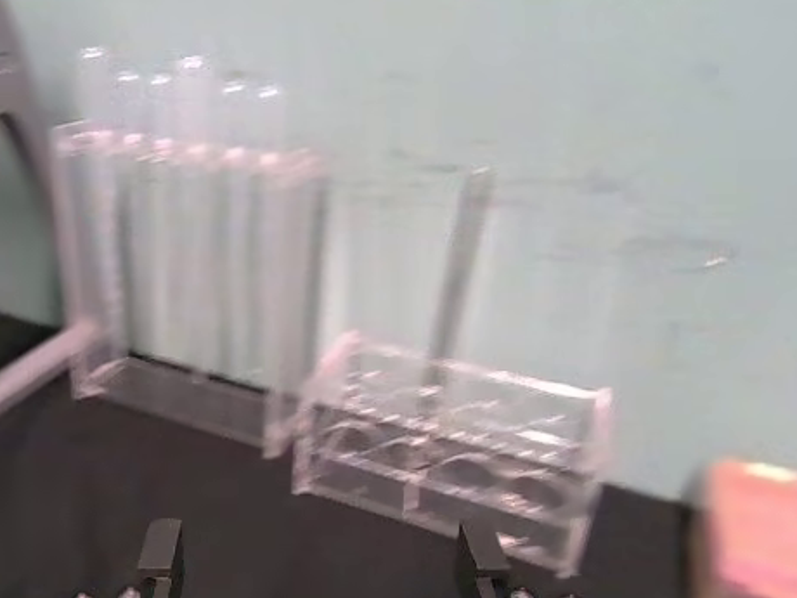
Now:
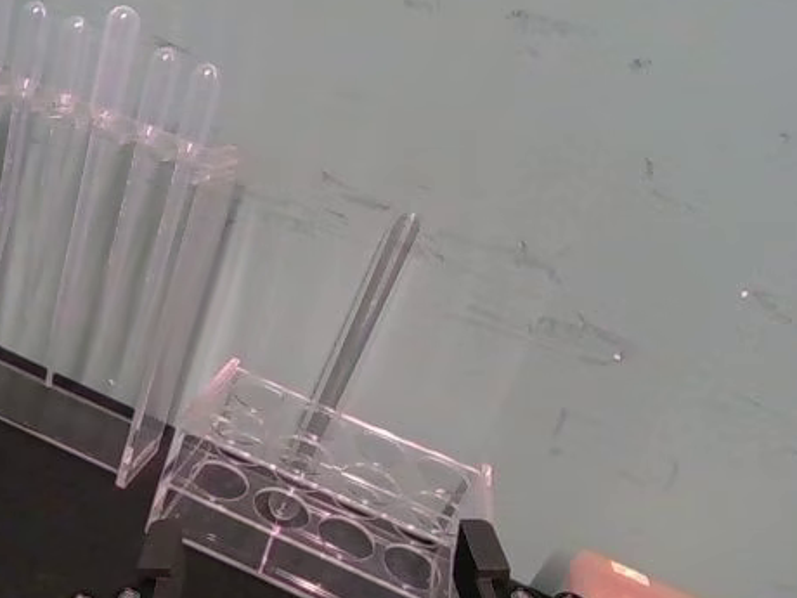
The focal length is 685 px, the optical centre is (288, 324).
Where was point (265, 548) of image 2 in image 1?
[401, 494]
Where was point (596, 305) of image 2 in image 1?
[682, 216]
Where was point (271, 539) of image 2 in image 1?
[403, 486]
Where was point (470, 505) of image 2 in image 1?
[595, 429]
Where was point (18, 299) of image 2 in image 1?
[165, 316]
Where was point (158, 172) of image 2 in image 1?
[249, 185]
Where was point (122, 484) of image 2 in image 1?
[271, 455]
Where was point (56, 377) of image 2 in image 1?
[207, 374]
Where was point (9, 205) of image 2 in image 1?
[142, 239]
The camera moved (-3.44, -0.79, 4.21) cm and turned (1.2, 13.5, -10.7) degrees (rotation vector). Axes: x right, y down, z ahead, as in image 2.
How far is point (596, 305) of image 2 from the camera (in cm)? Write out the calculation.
Match in image 1: (682, 216)
Lens distortion: small
Corrected for the turn = (682, 216) rotated by (-1.2, -13.5, 10.7) degrees = (500, 294)
Shift in x = 500 − 596 = -96 px
Pixels from centre = 500 − 288 = 212 px
Depth = (focal length × move right − pixels from centre × move ahead) / shift = (685 × (-3.44) − 212 × 4.21) / (-96) = (-2356.4 − 892.52) / (-96) = -3248.92 / (-96) = 33.8 cm
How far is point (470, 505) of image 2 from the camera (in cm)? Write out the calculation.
Match in image 1: (595, 429)
Lens distortion: small
Corrected for the turn = (595, 429) rotated by (-1.2, -13.5, 10.7) degrees = (395, 473)
Shift in x = 395 − 470 = -75 px
Pixels from centre = 395 − 288 = 107 px
Depth = (focal length × move right − pixels from centre × move ahead) / shift = (685 × (-3.44) − 107 × 4.21) / (-75) = (-2356.4 − 450.47) / (-75) = -2806.87 / (-75) = 37.4 cm
